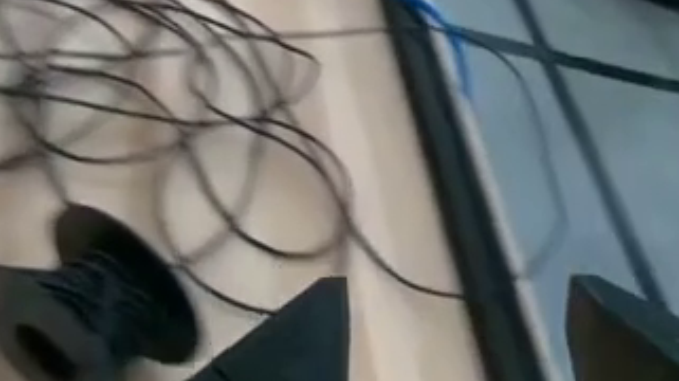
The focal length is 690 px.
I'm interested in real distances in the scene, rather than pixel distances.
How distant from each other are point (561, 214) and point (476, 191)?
1353 mm

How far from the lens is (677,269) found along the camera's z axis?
5.462 ft

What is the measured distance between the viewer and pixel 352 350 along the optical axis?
0.291 m

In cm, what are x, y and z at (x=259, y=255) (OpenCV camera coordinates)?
(-3.4, 2.8, 30.3)

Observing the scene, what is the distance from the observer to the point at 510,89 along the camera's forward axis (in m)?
1.812

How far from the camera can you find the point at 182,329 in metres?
0.226

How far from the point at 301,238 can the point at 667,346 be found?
0.246 m

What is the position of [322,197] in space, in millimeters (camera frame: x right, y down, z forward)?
(-8, 4, 335)

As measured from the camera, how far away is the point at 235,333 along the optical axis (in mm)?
278

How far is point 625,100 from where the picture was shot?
2.041m

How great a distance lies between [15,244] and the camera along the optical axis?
10.58 inches

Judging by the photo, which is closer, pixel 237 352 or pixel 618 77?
pixel 237 352

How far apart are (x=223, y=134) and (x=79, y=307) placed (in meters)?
0.142

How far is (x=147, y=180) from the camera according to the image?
306 millimetres

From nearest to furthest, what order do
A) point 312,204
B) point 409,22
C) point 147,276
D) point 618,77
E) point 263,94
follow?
point 147,276 < point 312,204 < point 263,94 < point 409,22 < point 618,77

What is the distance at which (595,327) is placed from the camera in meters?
0.093

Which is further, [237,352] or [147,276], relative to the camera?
[147,276]

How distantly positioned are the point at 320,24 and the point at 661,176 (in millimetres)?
1727

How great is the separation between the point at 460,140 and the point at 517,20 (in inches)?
73.13

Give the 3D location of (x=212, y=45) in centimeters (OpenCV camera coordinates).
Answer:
(-6.6, -7.7, 37.0)

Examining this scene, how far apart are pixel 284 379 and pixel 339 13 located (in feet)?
1.239

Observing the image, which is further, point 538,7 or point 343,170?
point 538,7

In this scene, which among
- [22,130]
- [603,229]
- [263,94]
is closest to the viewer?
[22,130]
